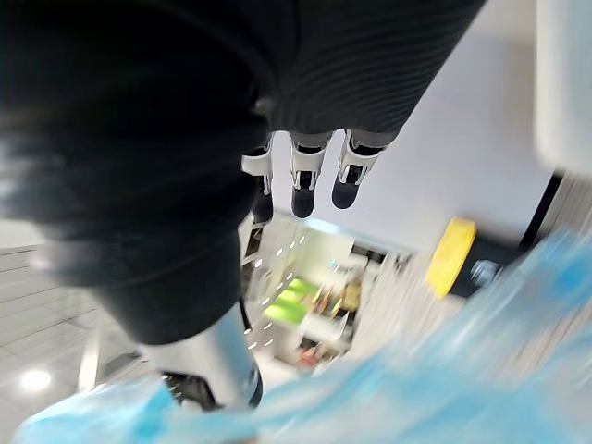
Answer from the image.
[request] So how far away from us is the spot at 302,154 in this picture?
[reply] 12.3 cm
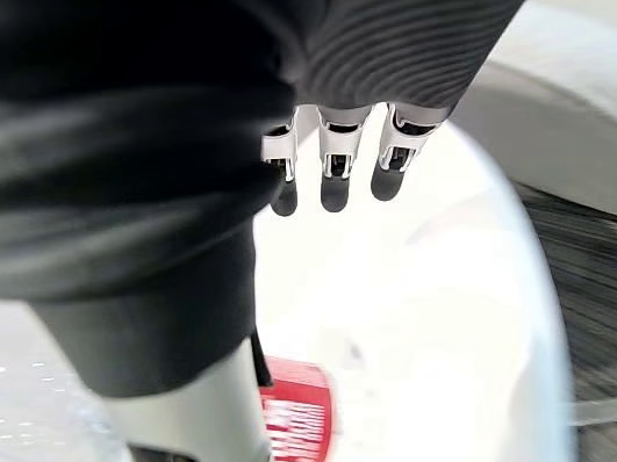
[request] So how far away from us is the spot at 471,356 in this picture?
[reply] 12.3 cm
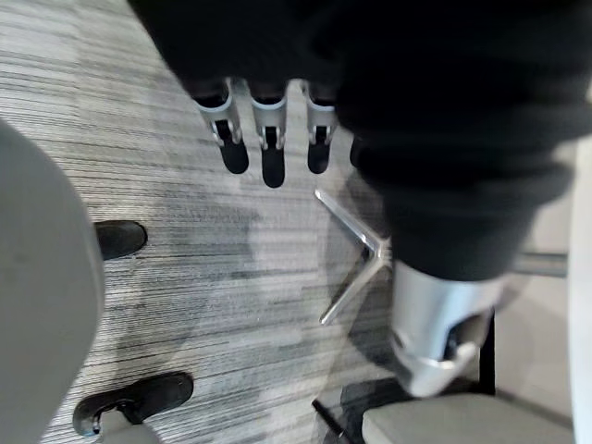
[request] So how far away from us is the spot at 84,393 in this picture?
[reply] 46.3 cm
